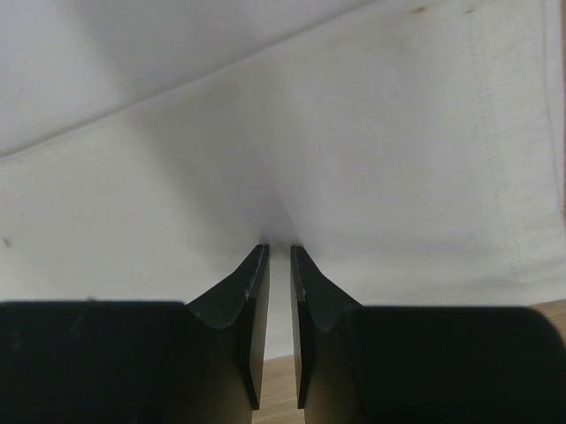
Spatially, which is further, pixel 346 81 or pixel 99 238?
pixel 99 238

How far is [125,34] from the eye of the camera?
0.120 metres

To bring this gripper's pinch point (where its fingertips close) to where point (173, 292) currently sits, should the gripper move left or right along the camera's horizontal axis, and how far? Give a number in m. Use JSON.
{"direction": "left", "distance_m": 0.052}

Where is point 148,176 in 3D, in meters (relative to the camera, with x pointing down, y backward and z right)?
(-0.015, -0.144, -0.057)

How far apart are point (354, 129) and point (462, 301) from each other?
0.335ft

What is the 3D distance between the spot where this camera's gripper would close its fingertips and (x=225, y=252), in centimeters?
2.6

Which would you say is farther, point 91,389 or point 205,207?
point 205,207

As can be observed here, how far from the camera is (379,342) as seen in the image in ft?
0.107

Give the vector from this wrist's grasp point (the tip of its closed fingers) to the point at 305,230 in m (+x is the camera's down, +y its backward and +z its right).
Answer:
(-0.010, -0.003, 0.012)

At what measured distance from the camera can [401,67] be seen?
0.121 metres

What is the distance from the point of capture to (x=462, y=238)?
151 mm

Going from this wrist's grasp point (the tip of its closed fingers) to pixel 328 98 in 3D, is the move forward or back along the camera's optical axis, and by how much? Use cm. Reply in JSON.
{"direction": "back", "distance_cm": 2.2}

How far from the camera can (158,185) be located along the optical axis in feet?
0.477

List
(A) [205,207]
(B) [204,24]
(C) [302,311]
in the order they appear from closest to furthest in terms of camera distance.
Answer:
(C) [302,311], (B) [204,24], (A) [205,207]

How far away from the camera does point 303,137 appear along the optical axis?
0.134m

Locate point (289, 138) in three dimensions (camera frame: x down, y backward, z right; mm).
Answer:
(-28, -134, 2)

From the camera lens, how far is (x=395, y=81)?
124 millimetres

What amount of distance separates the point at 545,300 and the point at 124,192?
0.202 meters

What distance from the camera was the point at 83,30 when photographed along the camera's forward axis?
120 millimetres

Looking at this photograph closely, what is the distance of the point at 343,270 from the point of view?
16.1cm

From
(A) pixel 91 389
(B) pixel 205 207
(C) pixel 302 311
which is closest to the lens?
(A) pixel 91 389

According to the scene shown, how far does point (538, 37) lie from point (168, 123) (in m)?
0.134

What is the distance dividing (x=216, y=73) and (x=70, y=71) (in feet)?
0.179

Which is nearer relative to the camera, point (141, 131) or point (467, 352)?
point (467, 352)

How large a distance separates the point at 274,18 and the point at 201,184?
0.069 m

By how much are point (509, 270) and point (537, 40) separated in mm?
97

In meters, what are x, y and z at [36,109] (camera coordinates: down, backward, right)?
(-0.040, -0.133, -0.096)
